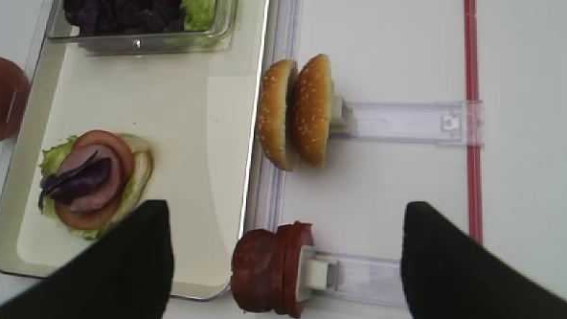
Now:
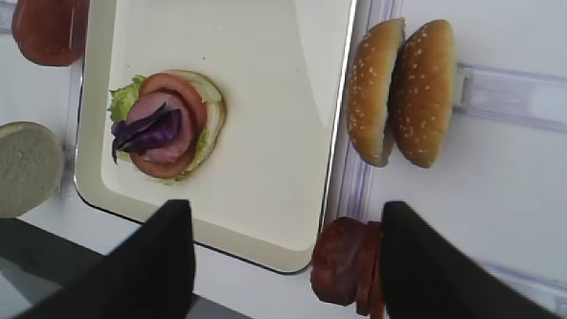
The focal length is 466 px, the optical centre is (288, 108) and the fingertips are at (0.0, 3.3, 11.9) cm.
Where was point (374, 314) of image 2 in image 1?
[289, 302]
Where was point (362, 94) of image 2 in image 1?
[267, 95]
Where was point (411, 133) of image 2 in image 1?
[305, 129]
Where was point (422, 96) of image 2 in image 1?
[311, 97]
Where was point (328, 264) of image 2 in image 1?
[246, 263]
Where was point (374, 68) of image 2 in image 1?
[274, 76]
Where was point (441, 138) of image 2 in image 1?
[327, 125]
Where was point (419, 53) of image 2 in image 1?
[306, 71]
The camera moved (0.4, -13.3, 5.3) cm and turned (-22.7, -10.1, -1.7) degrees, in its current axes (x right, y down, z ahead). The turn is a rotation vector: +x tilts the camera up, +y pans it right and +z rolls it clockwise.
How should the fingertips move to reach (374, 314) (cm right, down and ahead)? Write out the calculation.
In image 1: (289, 302)
Lens distortion: small
Corrected for the turn = (289, 302) rotated by (22.7, 10.1, 1.7) degrees = (367, 109)
Disparity in y = 109 - 314 = -205 px
Pixels from centre = 109 - 108 = 1 px
Depth = (focal length * move down - pixels from centre * move ahead) / disparity = (466 * (-13.3) - 1 * 5.3) / (-205) = (-6197.8 - 5.3) / (-205) = -6203.1 / (-205) = 30.3 cm
Right of the camera = (x - centre x) * depth / focal length = (374 - 288) * 30.3 / 466 = 5.6 cm
Down from the camera = (y - centre y) * depth / focal length = (314 - 108) * 30.3 / 466 = 13.4 cm
From the fingertips = (right, down, depth) - fingertips = (5.6, 13.4, 30.3) - (0.0, 3.3, 11.9) = (5.6, 10.1, 18.4) cm
Between the fingers? no
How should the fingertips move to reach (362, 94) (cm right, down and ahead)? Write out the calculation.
In image 1: (267, 95)
Lens distortion: small
Corrected for the turn = (267, 95) rotated by (22.7, 10.1, 1.7) degrees = (356, -103)
Disparity in y = -103 - 94 = -197 px
Pixels from centre = -103 - 108 = -211 px
Depth = (focal length * move down - pixels from centre * move ahead) / disparity = (466 * (-13.3) - (-211) * 5.3) / (-197) = (-6197.8 - (-1118.3)) / (-197) = -5079.5 / (-197) = 25.8 cm
Right of the camera = (x - centre x) * depth / focal length = (362 - 288) * 25.8 / 466 = 4.1 cm
Down from the camera = (y - centre y) * depth / focal length = (94 - 108) * 25.8 / 466 = -0.8 cm
From the fingertips = (right, down, depth) - fingertips = (4.1, -0.8, 25.8) - (0.0, 3.3, 11.9) = (4.1, -4.1, 13.9) cm
Between the fingers? no
